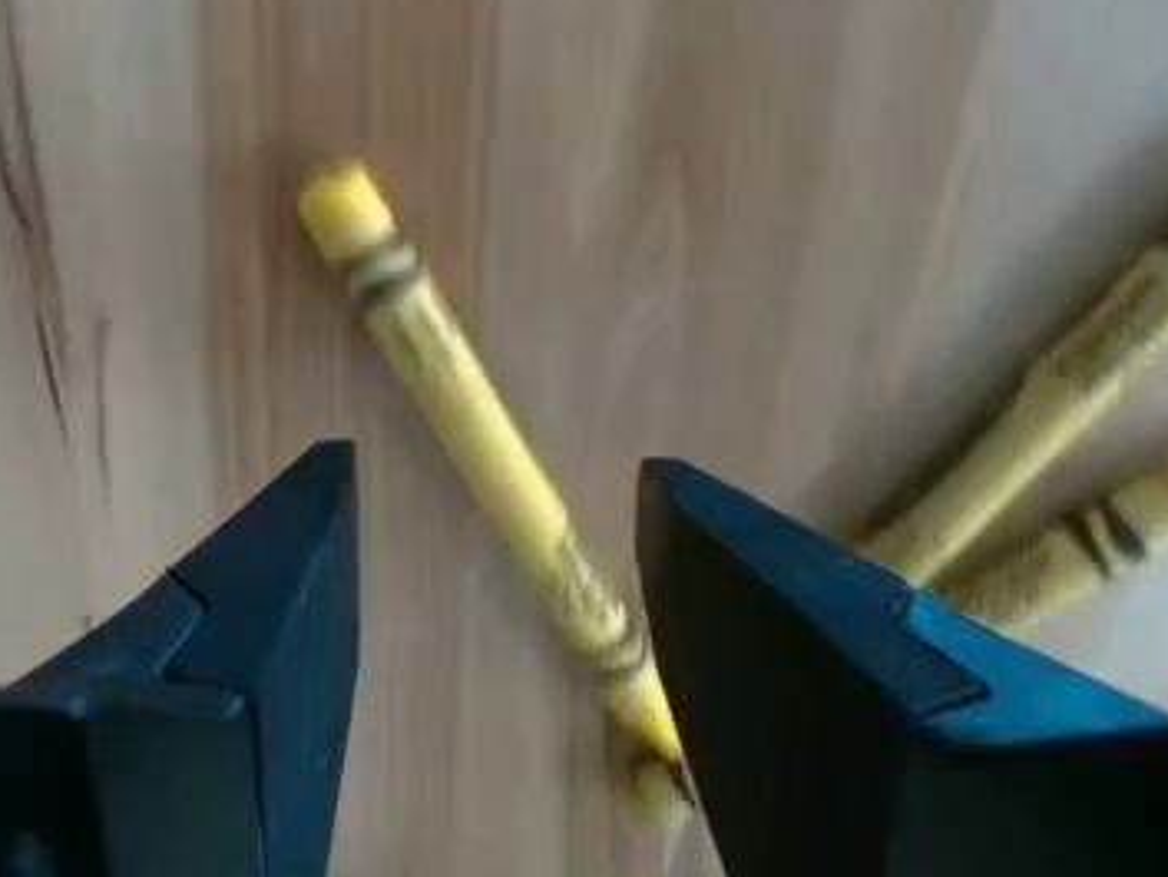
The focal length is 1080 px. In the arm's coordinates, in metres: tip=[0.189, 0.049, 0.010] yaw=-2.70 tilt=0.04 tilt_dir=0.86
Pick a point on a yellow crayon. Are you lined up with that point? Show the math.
Yellow crayon: at (458, 408)
Where the gripper would land: (522, 405)
Gap right in the picture ≈ -0.008 m
Gap up in the picture ≈ 0.000 m
Picture right, in the arm's axes = (cos(yaw), sin(yaw)) = (cos(-2.70), sin(-2.70)) = (-0.904, -0.427)
Picture up, in the arm's axes = (-sin(yaw), cos(yaw)) = (0.427, -0.904)
Move = gap right × picture right + gap up × picture up = -0.008 × (-0.904, -0.427) + 0.000 × (0.427, -0.904) = (0.007, 0.003) m
New position = tip + move = (0.189, 0.049) + (0.007, 0.003) = (0.196, 0.052) m
Length of the move = √(0.007² + 0.003²) = 0.008 m
Lined up (within 0.02 m)? 0.008 < 0.02, so yes
